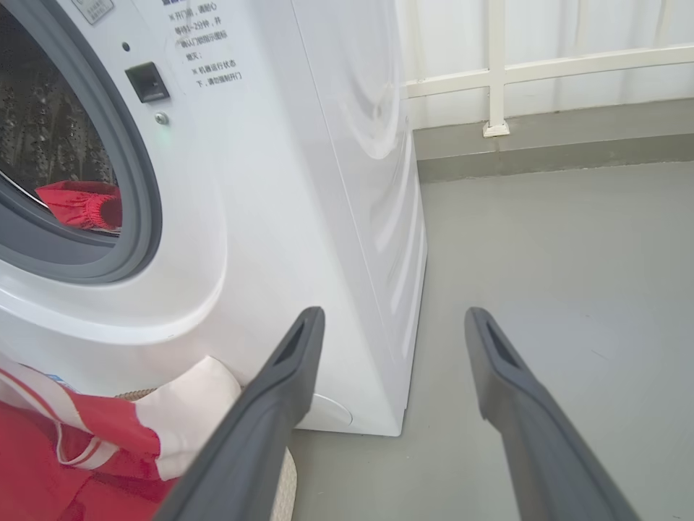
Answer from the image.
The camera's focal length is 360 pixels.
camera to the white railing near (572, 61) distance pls 74.2 centimetres
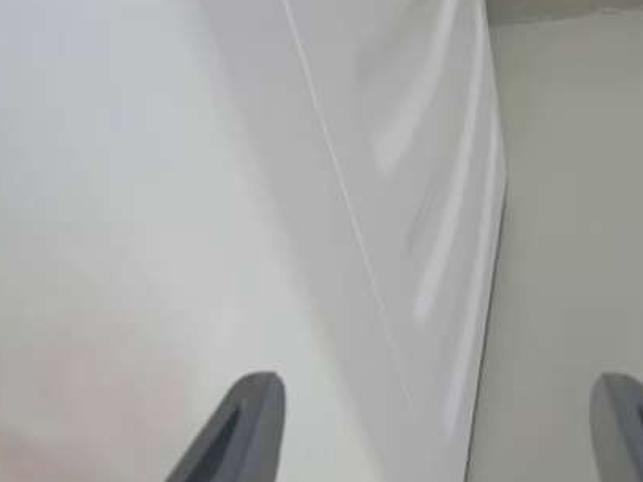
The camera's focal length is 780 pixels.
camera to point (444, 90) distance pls 40.5 centimetres
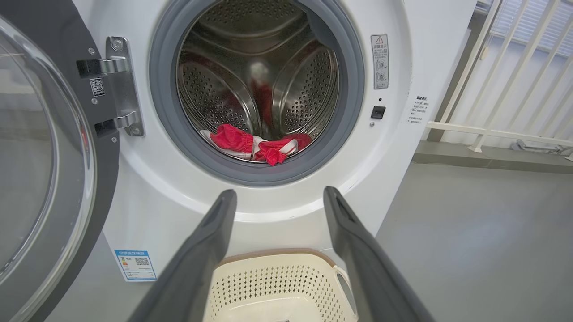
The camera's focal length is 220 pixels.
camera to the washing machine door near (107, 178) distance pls 27.5 centimetres
